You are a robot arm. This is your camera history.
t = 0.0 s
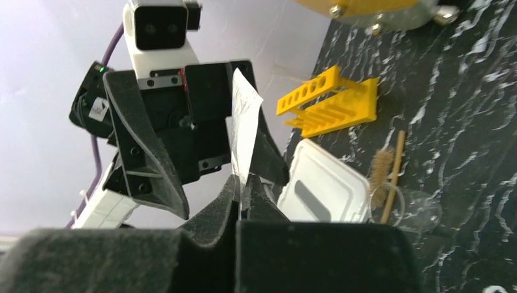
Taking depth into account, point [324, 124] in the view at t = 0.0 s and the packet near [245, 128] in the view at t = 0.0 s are 50.1 cm apart.
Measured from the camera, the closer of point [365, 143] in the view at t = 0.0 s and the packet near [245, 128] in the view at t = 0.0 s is the packet near [245, 128] in the view at t = 0.0 s.
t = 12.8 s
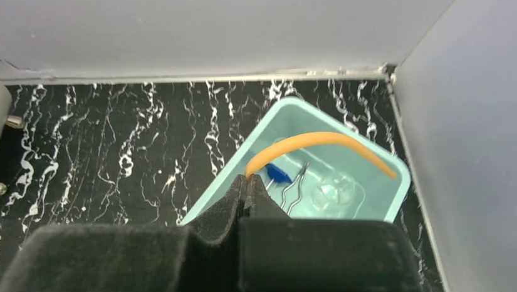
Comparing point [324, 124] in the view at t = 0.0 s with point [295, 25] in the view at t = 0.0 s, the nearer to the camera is point [324, 124] in the view at t = 0.0 s.
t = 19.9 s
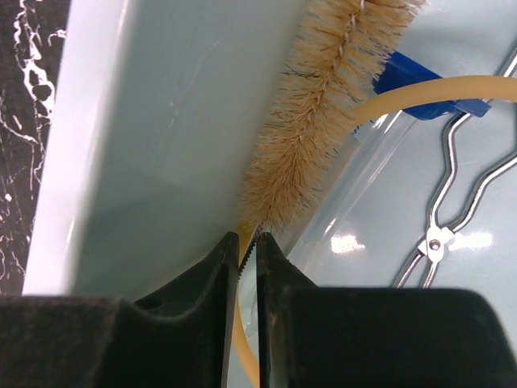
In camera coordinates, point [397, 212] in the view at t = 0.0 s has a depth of 41.1 cm.
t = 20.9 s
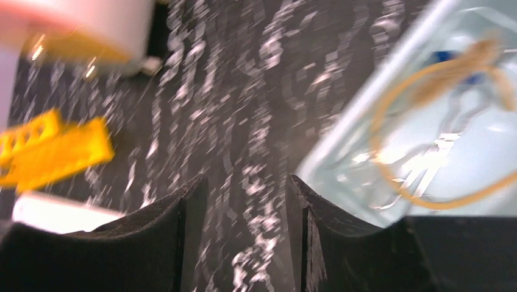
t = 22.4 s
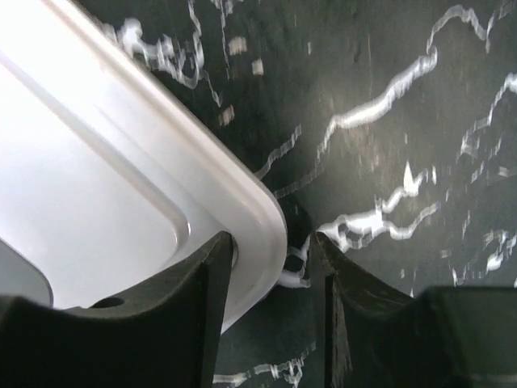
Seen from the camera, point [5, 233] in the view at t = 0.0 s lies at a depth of 74.7 cm.
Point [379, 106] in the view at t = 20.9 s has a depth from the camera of 34.8 cm.
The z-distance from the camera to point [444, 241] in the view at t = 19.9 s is 17.8 cm.
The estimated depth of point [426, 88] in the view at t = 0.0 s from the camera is 40.8 cm.
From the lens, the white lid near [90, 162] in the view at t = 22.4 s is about 15.5 cm away.
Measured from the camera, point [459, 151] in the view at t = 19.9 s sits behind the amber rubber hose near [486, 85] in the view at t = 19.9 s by 3.2 cm.
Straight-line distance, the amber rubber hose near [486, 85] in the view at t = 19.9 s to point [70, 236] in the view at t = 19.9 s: 15.1 cm.
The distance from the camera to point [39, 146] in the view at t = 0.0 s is 68.5 cm.
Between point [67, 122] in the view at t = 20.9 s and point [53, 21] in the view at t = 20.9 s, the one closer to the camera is point [53, 21] in the view at t = 20.9 s.
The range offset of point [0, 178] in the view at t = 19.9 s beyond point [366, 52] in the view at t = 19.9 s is 13.2 cm.
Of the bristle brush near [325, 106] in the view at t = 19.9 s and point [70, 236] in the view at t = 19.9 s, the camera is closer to point [70, 236] in the view at t = 19.9 s.
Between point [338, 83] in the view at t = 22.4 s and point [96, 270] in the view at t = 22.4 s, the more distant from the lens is point [96, 270] in the view at t = 22.4 s.
